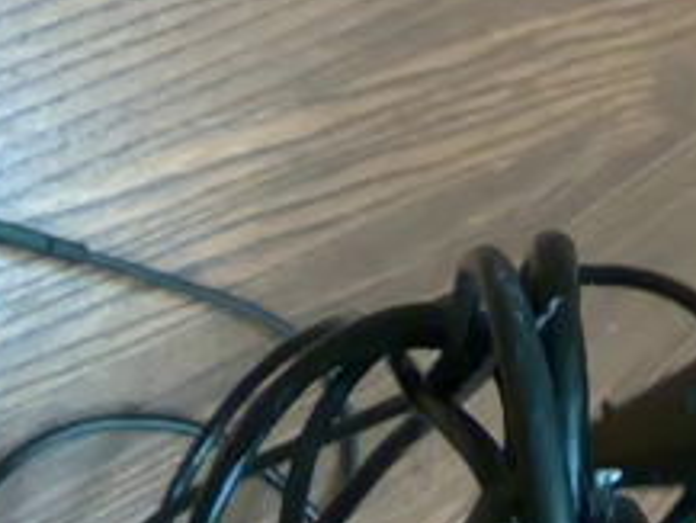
(1) Straight-line distance, the spot at pixel 306,203 to the spot at pixel 174,434? (Unit: inches) Roughly is fine. Write numbers in words.
Solution: four inches
(2) Please tell me the depth of the spot at pixel 344,88 as seen from the camera. (Unit: inches) Roughly is fine. Write numbers in words.
Solution: sixteen inches
(3) How far is it from the spot at pixel 466,104 over to the spot at pixel 293,248? (Unit: inches) Roughly is fine. Write numbers in words.
Solution: four inches
(4) What's the depth of the spot at pixel 174,434 in this frame? (Unit: inches) Roughly is fine. Write numbers in words.
Solution: fourteen inches
(5) For this image, determine the depth of the spot at pixel 258,85. (Unit: inches) Roughly is fine. Write numbers in words.
Solution: fifteen inches
(6) For this image, determine the depth of the spot at pixel 633,271. (Unit: inches) Roughly is fine. Write numbers in words.
Solution: eighteen inches
(7) Camera distance of the spot at pixel 306,203? (Unit: inches) Roughly is fine. Write numbers in words.
Solution: sixteen inches
(8) How far away from the viewer does the spot at pixel 466,104 sit? (Unit: inches) Roughly is fine. Write numbers in words.
Solution: seventeen inches
